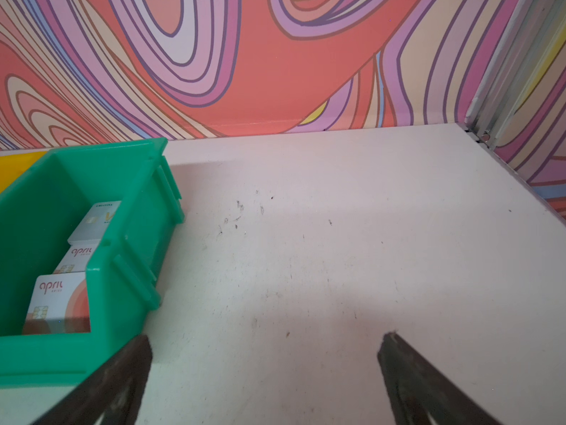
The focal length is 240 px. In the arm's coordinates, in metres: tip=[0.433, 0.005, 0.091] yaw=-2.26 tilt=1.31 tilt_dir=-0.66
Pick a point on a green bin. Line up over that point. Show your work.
Green bin: pixel (143, 218)
Going straight down, the gripper lands at: (275, 402)
Gap right in the image ~ -0.097 m
Gap up in the image ~ 0.100 m
Image right, in the arm's axes = (cos(yaw), sin(yaw)) = (cos(-2.26), sin(-2.26)) = (-0.636, -0.772)
Image up, in the arm's axes = (-sin(yaw), cos(yaw)) = (0.772, -0.636)
Move = gap right * image right + gap up * image up = -0.097 * (-0.636, -0.772) + 0.100 * (0.772, -0.636) = (0.139, 0.011) m
New position = tip + move = (0.433, 0.005) + (0.139, 0.011) = (0.572, 0.016) m
Length of the move = sqrt(0.139**2 + 0.011**2) = 0.139 m
Lined up before moving (within 0.02 m)? 0.139 >= 0.02, so no
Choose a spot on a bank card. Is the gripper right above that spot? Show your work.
Bank card: pixel (58, 304)
Going straight down, the gripper lands at: (275, 402)
Gap right in the image ~ -0.166 m
Gap up in the image ~ 0.059 m
Image right, in the arm's axes = (cos(yaw), sin(yaw)) = (cos(-2.26), sin(-2.26)) = (-0.636, -0.772)
Image up, in the arm's axes = (-sin(yaw), cos(yaw)) = (0.772, -0.636)
Move = gap right * image right + gap up * image up = -0.166 * (-0.636, -0.772) + 0.059 * (0.772, -0.636) = (0.151, 0.091) m
New position = tip + move = (0.433, 0.005) + (0.151, 0.091) = (0.584, 0.096) m
Length of the move = sqrt(0.151**2 + 0.091**2) = 0.176 m
Lined up (within 0.02 m)? 0.176 >= 0.02, so no
